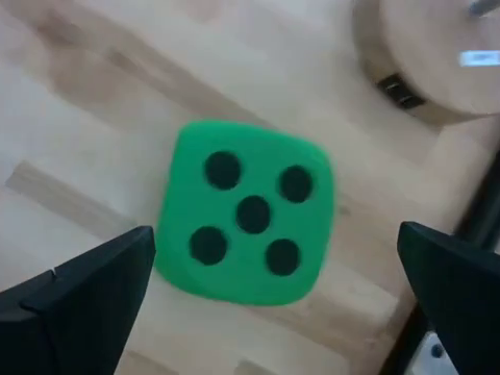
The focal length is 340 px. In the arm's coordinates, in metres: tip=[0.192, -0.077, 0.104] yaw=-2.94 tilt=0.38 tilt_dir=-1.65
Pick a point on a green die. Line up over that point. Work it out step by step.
Green die: at (244, 229)
Spot straight below the gripper: (266, 228)
Offset right in the picture ≈ -0.010 m
Offset up in the picture ≈ 0.000 m
Picture right, in the arm's axes = (cos(yaw), sin(yaw)) = (cos(-2.94), sin(-2.94)) = (-0.980, -0.200)
Picture up, in the arm's axes = (-sin(yaw), cos(yaw)) = (0.200, -0.980)
Move = offset right * picture right + offset up * picture up = -0.010 * (-0.980, -0.200) + 0.000 * (0.200, -0.980) = (0.010, 0.002) m
New position = tip + move = (0.192, -0.077) + (0.010, 0.002) = (0.202, -0.075) m
Length of the move = sqrt(0.010^2 + 0.002^2) = 0.010 m
Lined up to begin with (within 0.02 m)? 0.010 < 0.02, so yes
